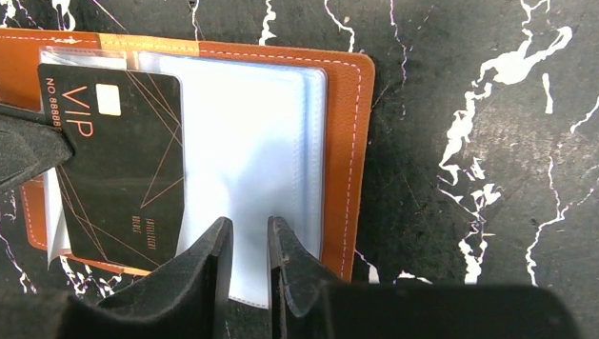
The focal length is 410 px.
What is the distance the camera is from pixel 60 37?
0.508 feet

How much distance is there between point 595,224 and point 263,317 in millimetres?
125

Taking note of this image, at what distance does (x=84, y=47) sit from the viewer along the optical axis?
152 mm

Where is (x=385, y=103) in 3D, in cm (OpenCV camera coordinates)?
(2.7, -2.1, 13.3)

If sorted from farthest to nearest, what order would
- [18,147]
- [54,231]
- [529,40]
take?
[54,231] > [18,147] > [529,40]

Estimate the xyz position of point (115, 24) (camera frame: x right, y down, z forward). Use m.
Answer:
(-0.068, -0.054, 0.149)

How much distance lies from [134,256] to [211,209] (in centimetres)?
4.7

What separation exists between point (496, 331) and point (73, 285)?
0.225 meters

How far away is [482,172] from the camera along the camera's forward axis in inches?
5.22

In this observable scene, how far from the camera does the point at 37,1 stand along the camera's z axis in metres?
0.154

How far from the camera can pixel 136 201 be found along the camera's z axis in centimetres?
16.1

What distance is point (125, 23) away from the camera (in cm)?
14.8

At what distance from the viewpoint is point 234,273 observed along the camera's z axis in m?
0.163

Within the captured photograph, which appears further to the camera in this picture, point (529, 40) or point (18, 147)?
point (18, 147)

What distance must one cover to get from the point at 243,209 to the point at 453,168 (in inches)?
2.88

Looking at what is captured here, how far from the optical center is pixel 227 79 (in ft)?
0.442

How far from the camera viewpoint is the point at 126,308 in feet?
0.215

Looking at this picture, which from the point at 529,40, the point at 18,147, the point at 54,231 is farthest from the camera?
the point at 54,231

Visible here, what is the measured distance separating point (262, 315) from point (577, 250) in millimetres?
118

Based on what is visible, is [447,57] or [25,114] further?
[25,114]

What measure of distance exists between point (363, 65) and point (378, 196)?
0.045 meters

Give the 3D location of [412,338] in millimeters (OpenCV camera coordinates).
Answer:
(9, 13, 32)

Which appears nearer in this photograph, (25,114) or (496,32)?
(496,32)
